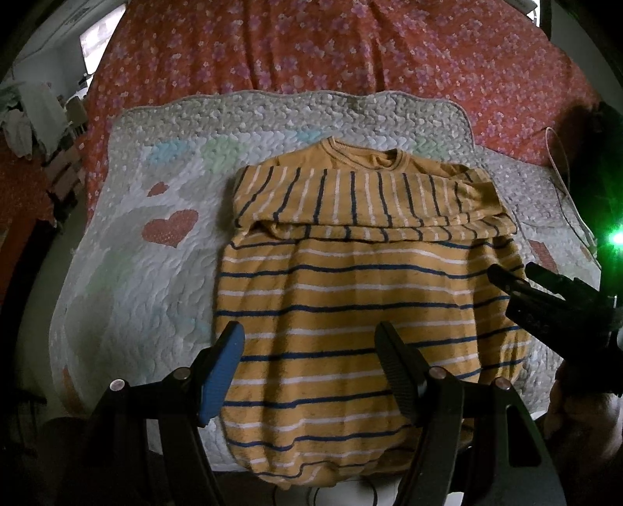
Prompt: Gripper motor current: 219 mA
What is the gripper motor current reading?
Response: The gripper motor current is 219 mA.

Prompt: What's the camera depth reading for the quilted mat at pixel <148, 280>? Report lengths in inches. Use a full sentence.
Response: Relative to the camera, the quilted mat at pixel <148, 280> sits at a depth of 8.9 in.

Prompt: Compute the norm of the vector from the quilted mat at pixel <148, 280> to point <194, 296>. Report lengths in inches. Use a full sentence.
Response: A straight line from the quilted mat at pixel <148, 280> to point <194, 296> would be 2.8 in long.

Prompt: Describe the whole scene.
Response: A mustard-yellow striped garment lies partly folded on a pale quilted cover decorated with hearts, with a red floral fabric behind it. Dark robotic grippers reach in from the bottom and right, and a green light glows at the right edge. A cluttered part of the room and a bright window can be seen at the upper left.

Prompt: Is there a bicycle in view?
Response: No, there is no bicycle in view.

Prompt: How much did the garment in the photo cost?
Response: I can't tell its price from the photo.

